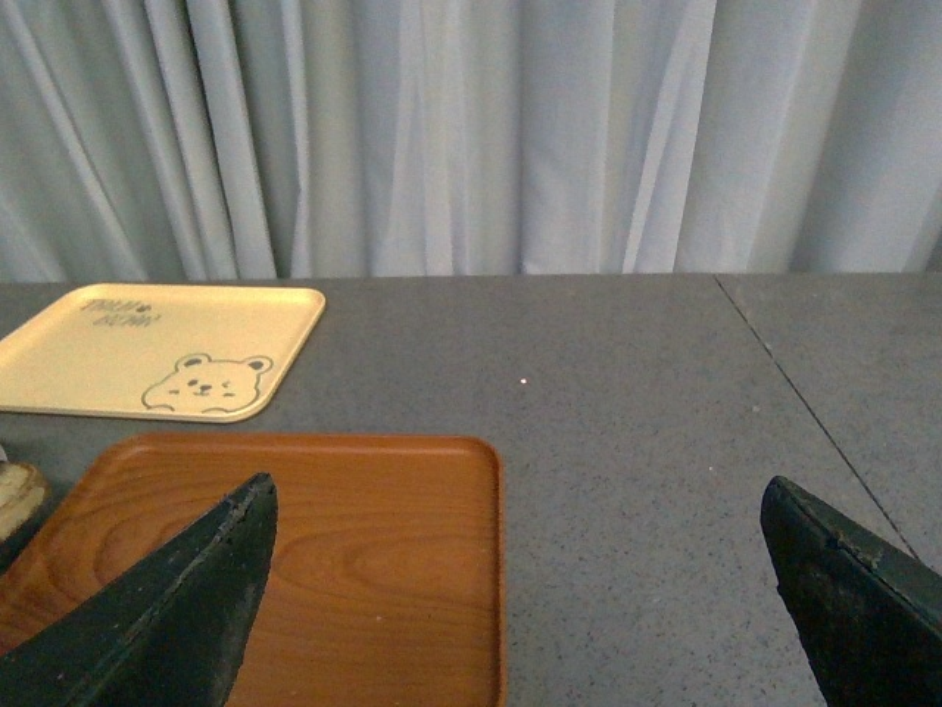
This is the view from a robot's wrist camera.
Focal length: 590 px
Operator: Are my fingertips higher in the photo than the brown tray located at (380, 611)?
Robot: yes
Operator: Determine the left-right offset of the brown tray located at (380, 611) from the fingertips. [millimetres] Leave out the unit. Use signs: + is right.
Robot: -62
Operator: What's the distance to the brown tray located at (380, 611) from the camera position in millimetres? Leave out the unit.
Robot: 341
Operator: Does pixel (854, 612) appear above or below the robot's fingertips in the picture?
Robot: below
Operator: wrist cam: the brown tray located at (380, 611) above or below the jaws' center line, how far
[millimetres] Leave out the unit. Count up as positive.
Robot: -228
